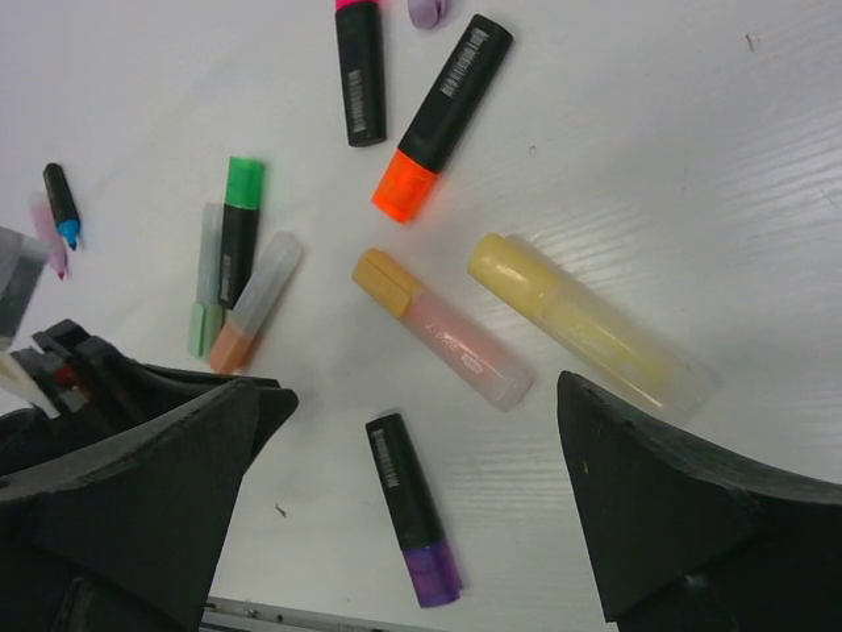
depth of the bright green cap at 244,190
(in cm) Use a full sentence.
=> The bright green cap at 244,190 lies at roughly 34.2 cm from the camera.
For a 1 cm opening, is the yellow pen at 662,385 narrow enough? Return a boolean.
=> False
Measure the straight-line distance from the yellow pen at 662,385 to the bright green cap at 244,190. (in cm) Use a full sentence.
=> The yellow pen at 662,385 and the bright green cap at 244,190 are 27.6 cm apart.
Need the yellow pen at 662,385's length. (in cm) Use a full sentence.
=> End to end, the yellow pen at 662,385 spans about 11.5 cm.
depth check: the yellow pen at 662,385 vs the pale green highlighter, which is farther
Use a full sentence.
=> For the yellow pen at 662,385 versus the pale green highlighter, the deeper object is the pale green highlighter.
Need the bright green cap at 244,190's length. (in cm) Use a full sentence.
=> Measured along its longest side, the bright green cap at 244,190 is about 3.1 cm.
